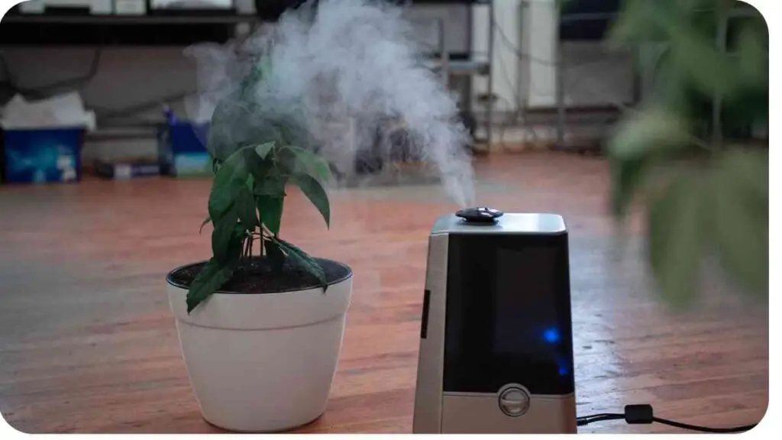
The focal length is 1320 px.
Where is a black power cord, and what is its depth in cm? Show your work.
Position in the image: (650, 417)
Edges: (578, 417), (756, 425)
Span in the image = √((756 − 578)² + (425 − 417)²) = 178 px
True span ≈ 27.2 cm
Distance from the camera = focal length × true span / span in the image = 1320 × 27.2 / 178 = 201.7 cm
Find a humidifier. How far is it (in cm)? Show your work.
Position in the image: (496, 326)
Edges: (491, 433), (499, 211)
Span in the image = √((499 − 491)² + (433 − 211)²) = 222 px
True span ≈ 29.7 cm
Distance from the camera = focal length × true span / span in the image = 1320 × 29.7 / 222 = 176.6 cm
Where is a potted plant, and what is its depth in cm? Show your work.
Position in the image: (260, 280)
Edges: (257, 64), (263, 431)
Span in the image = √((263 − 257)² + (431 − 64)²) = 367 px
True span ≈ 53.5 cm
Distance from the camera = focal length × true span / span in the image = 1320 × 53.5 / 367 = 192.4 cm
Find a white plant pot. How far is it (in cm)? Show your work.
Position in the image: (263, 354)
Edges: (188, 370), (340, 338)
Span in the image = √((340 − 188)² + (370 − 338)²) = 155 px
True span ≈ 23.0 cm
Distance from the camera = focal length × true span / span in the image = 1320 × 23.0 / 155 = 195.9 cm
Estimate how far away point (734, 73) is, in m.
1.117
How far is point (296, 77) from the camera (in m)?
1.963
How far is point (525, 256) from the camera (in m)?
1.740
